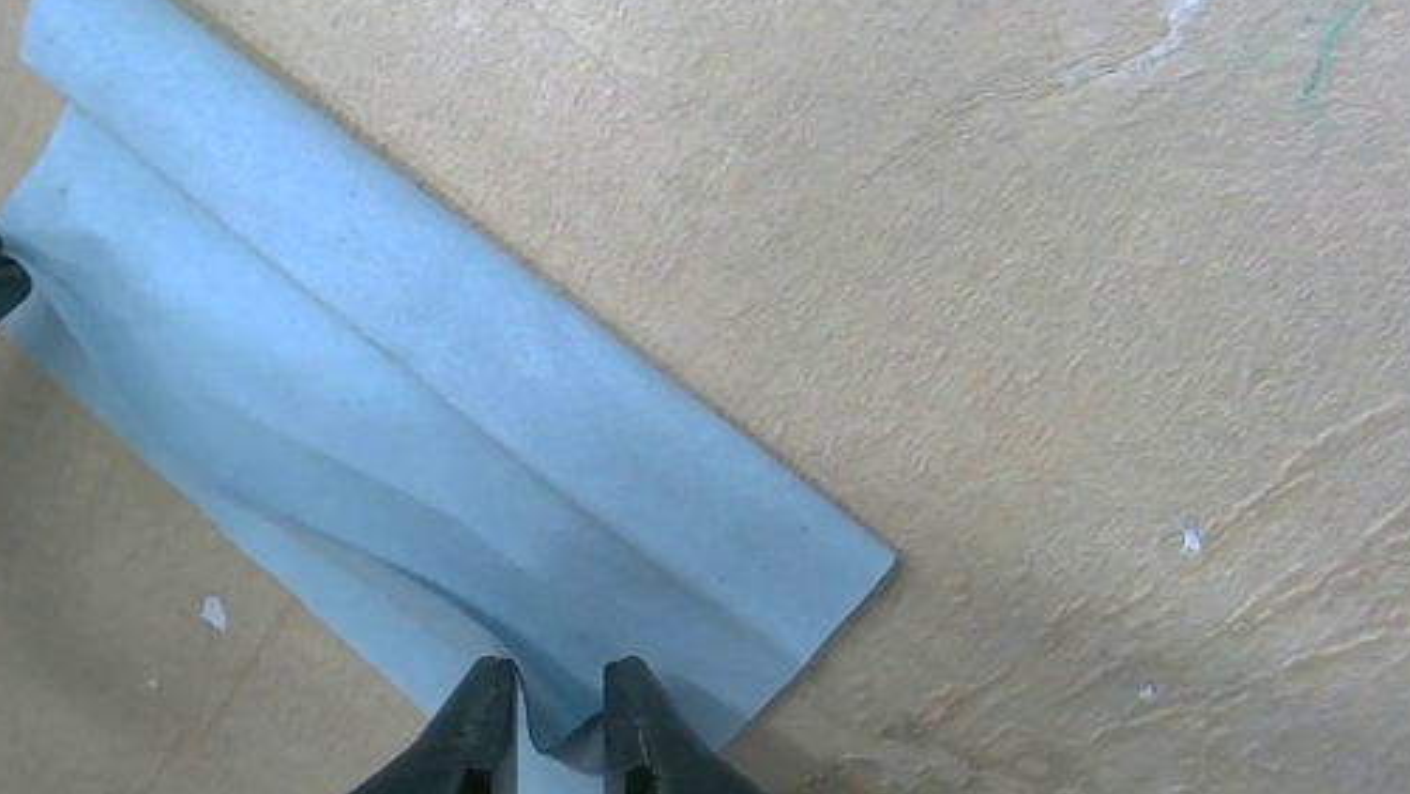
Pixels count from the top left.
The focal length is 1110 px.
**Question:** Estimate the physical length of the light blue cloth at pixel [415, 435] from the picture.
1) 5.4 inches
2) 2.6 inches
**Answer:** 1

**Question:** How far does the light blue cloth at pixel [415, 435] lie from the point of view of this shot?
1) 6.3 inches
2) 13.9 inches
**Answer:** 1

